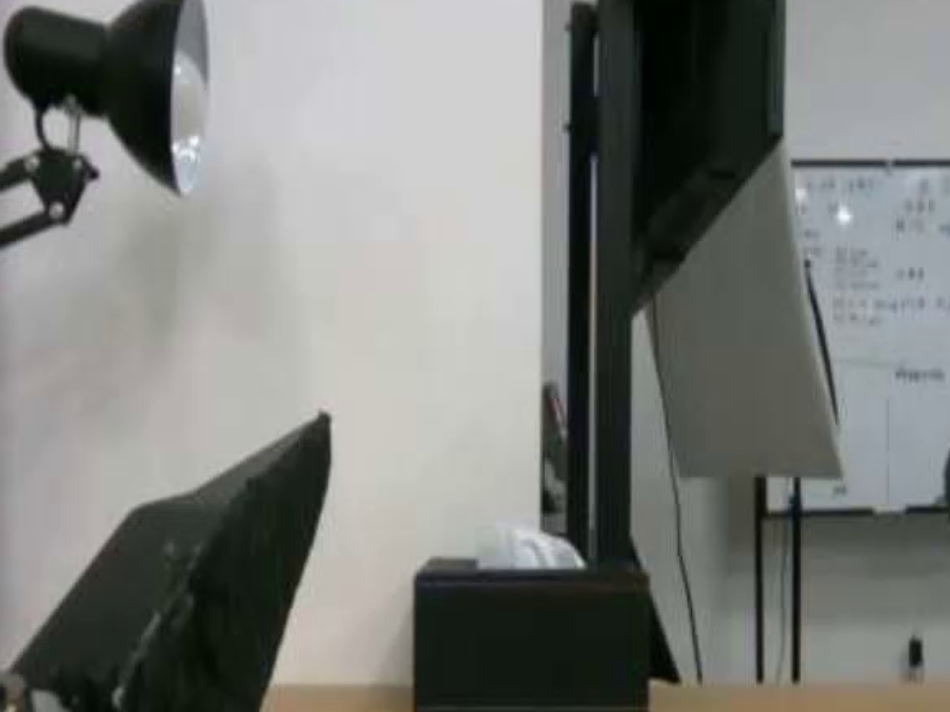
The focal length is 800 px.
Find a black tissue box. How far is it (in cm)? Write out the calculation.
Pixel: (517, 647)
Endpoints: (414, 640), (648, 640)
Apparent size = 648 - 414 = 234 px
Real size: about 19.7 cm
Distance = focal length * real size / apparent size = 800 * 19.7 / 234 = 67.4 cm
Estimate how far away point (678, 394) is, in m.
2.016
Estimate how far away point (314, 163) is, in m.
0.787
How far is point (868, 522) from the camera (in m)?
2.995
